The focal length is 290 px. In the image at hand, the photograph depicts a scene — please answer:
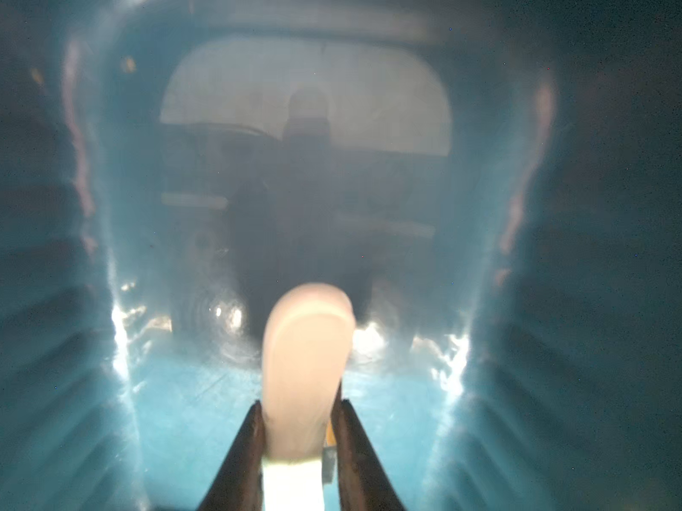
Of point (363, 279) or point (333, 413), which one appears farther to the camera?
point (363, 279)

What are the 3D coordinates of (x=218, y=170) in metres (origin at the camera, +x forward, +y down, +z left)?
(0.089, -0.026, 0.040)

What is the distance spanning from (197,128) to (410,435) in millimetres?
138

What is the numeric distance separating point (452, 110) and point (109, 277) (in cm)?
12.8

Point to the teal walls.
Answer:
(19, 265)

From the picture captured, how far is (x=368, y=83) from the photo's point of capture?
0.287 ft

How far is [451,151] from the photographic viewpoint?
9.6 cm

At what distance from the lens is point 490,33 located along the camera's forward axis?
0.087 metres

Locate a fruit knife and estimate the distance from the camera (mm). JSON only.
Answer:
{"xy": [306, 353], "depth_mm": 75}

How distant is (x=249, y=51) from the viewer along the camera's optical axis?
8.1 cm

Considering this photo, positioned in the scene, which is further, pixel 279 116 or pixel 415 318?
pixel 415 318

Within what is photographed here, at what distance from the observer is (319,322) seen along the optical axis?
0.243ft

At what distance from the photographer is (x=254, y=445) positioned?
7.1 cm

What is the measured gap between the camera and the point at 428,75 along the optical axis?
0.089 metres

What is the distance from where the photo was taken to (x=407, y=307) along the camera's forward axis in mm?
110

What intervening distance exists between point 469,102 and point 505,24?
0.020 m

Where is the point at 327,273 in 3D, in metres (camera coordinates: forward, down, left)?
(0.103, 0.006, 0.005)

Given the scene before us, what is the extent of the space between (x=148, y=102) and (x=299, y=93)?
4.6cm
